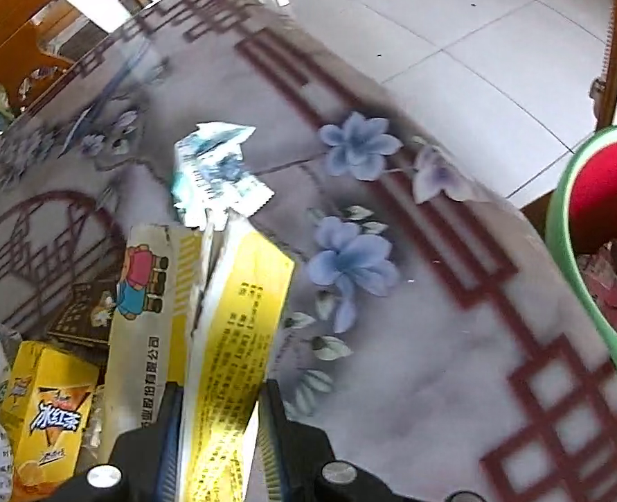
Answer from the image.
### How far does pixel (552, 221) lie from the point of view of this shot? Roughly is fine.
313 millimetres

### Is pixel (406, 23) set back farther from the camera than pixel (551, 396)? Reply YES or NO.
YES

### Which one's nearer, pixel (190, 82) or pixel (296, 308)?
pixel (296, 308)

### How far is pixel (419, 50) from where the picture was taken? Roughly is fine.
1392 millimetres

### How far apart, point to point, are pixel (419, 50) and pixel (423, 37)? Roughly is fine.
80 millimetres

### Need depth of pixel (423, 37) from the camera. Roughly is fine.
1417 millimetres

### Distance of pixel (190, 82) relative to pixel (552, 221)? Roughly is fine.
368 millimetres

